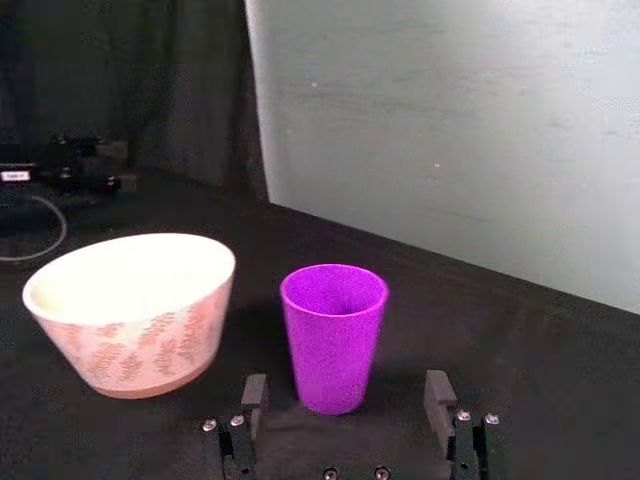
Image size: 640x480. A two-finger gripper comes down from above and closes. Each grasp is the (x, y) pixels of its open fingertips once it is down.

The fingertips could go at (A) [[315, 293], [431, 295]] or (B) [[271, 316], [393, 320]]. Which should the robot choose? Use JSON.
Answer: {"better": "B", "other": "slips"}

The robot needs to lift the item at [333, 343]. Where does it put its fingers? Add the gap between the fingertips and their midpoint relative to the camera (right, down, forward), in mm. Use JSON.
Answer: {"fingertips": [[265, 324], [398, 328]], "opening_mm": 86, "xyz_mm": [8, 56, 256]}

